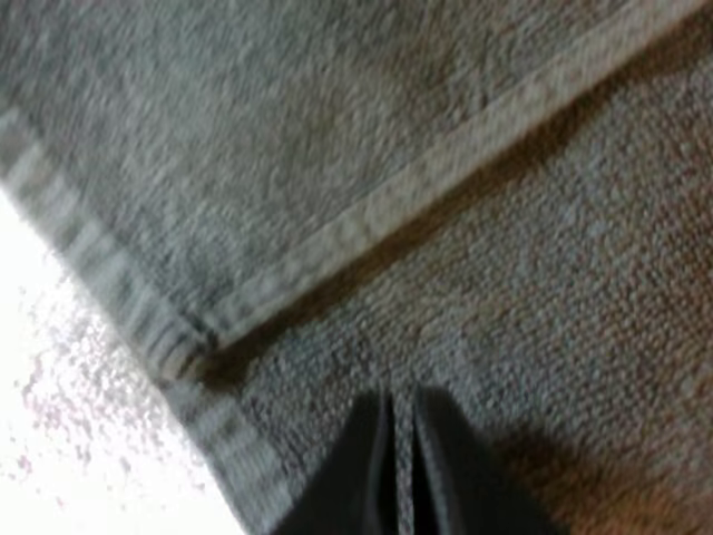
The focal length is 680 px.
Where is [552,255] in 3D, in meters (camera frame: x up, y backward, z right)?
(0.004, -0.123, 0.034)

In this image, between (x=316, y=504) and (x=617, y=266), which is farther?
(x=617, y=266)

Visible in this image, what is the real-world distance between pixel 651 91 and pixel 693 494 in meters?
0.071

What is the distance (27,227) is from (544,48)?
107 millimetres

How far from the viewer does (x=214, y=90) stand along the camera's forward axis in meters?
0.132

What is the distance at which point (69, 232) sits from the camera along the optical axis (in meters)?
0.136

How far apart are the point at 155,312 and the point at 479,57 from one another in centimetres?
7.8

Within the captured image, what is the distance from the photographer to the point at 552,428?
0.122 m

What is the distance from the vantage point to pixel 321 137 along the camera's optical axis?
0.422 ft

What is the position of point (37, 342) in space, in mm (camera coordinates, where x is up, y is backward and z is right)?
(-13, -140, -67)

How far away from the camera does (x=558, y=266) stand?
122mm

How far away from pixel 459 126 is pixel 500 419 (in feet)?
0.178

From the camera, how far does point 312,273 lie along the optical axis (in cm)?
12.8

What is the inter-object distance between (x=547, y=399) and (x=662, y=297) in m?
0.027

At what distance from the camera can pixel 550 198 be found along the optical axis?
123 millimetres

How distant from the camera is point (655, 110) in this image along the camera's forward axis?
0.395ft

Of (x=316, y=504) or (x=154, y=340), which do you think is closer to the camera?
(x=316, y=504)

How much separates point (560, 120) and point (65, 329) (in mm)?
105

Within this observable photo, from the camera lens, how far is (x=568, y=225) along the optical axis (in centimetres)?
12.2

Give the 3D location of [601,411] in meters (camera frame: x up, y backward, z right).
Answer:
(-0.024, -0.120, 0.042)
